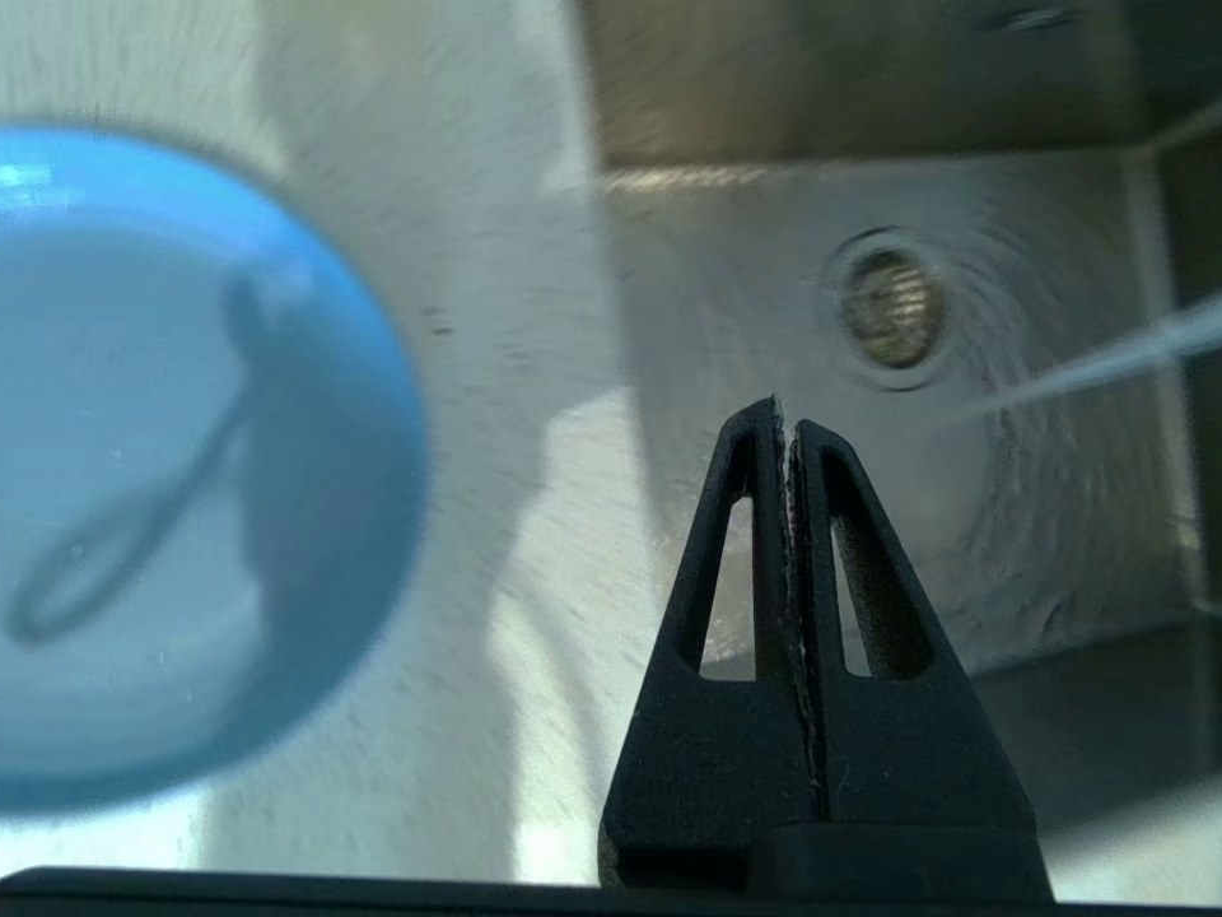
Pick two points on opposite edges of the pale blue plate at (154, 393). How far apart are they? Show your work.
Real span ≈ 19.9 cm
Opposite edges: (154, 148), (154, 794)
Apparent span = 794 - 148 = 646 px
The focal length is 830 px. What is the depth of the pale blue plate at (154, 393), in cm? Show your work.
Depth = focal length · real span / apparent span = 830 · 19.9 / 646 = 25.6 cm
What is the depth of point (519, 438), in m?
0.293
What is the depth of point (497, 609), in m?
0.286
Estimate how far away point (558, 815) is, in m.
0.290
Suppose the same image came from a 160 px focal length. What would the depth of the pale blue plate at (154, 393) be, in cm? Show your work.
Depth = focal length · real span / apparent span = 160 · 19.9 / 646 = 4.9 cm
